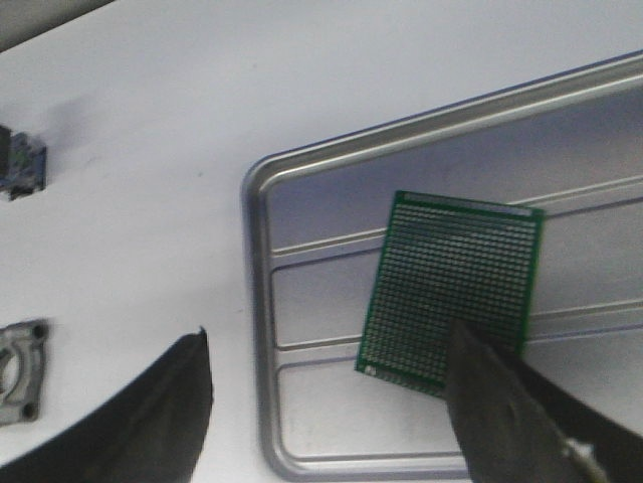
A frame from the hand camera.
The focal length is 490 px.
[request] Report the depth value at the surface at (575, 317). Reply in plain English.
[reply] Somewhere near 18.0 cm.
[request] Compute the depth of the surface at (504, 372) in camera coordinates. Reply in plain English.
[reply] That's 8.8 cm.
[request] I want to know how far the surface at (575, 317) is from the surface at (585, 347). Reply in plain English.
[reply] Roughly 1.1 cm in a straight line.
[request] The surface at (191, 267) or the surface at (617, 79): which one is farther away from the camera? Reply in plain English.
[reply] The surface at (191, 267).
